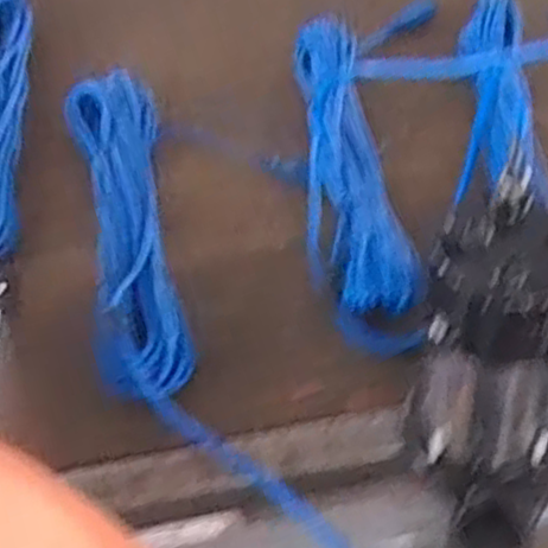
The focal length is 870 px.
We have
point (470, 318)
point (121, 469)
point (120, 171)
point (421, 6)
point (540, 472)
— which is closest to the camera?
point (470, 318)

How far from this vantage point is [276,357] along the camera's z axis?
0.727m

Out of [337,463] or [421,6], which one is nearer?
[337,463]

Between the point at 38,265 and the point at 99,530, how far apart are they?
41.3cm

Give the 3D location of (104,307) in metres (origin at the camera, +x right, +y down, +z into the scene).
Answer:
(-0.138, 0.027, 0.737)

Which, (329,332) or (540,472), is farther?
(329,332)

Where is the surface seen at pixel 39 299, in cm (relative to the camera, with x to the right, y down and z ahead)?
(-19.9, 2.1, 77.0)

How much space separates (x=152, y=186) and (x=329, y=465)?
1.064 ft

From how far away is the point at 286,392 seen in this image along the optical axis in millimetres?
711

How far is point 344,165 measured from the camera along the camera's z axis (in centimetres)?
77.7

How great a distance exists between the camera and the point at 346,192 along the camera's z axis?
2.518 ft

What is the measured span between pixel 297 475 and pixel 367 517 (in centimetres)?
6.4

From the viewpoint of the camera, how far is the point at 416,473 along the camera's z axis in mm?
652

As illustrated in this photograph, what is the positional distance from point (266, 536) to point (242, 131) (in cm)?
42.5

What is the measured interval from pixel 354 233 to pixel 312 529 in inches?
9.77

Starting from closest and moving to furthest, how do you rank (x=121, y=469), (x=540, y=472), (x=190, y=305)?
1. (x=540, y=472)
2. (x=121, y=469)
3. (x=190, y=305)

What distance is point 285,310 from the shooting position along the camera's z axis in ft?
2.453

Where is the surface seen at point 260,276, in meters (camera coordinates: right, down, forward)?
(-0.012, 0.002, 0.779)

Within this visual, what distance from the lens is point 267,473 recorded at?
0.674 metres

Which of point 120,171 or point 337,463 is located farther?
point 120,171

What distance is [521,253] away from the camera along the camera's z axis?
1.593 ft

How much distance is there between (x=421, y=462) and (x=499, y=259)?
231 mm

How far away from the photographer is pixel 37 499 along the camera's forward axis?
16.08 inches
